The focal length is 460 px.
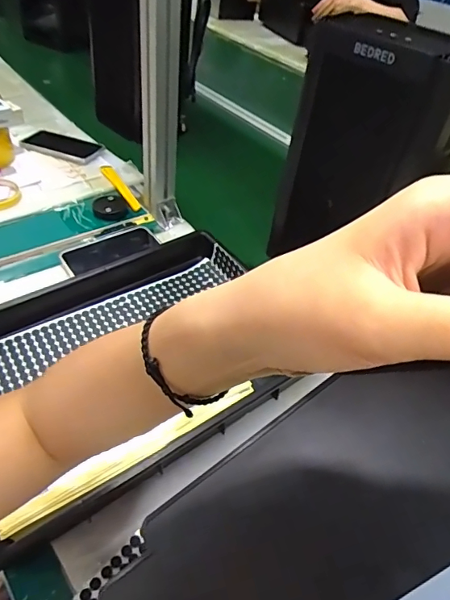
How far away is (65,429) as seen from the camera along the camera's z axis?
0.295 metres

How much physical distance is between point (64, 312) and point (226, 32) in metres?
1.711

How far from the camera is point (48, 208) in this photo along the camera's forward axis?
812 millimetres

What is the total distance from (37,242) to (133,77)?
13.99 inches

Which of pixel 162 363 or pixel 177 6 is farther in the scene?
pixel 177 6

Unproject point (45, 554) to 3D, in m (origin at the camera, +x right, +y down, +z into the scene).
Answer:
(-0.165, 0.234, 0.420)

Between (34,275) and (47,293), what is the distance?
0.357 ft

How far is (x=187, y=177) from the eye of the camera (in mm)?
1151

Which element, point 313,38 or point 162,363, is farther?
point 313,38

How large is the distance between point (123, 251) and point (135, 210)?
0.126 metres

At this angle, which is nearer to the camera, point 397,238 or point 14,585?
point 397,238

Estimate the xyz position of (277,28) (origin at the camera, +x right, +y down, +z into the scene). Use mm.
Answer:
(247, -1269, 2141)

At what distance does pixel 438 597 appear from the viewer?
116 mm

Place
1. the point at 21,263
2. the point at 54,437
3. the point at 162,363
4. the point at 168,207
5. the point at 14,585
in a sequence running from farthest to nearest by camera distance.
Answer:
the point at 168,207
the point at 21,263
the point at 14,585
the point at 54,437
the point at 162,363

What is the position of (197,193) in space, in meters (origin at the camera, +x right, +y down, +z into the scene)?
(-0.072, -0.278, 1.190)

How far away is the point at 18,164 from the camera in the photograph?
88.8 centimetres

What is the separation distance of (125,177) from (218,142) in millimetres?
319

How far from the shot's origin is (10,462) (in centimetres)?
30.1

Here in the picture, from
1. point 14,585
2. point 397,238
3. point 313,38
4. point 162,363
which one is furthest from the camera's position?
point 313,38

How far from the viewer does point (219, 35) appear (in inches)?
72.57

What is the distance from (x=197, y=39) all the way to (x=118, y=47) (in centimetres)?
19.5

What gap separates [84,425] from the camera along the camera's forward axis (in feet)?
0.959

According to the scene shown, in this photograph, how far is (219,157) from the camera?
1.135 m
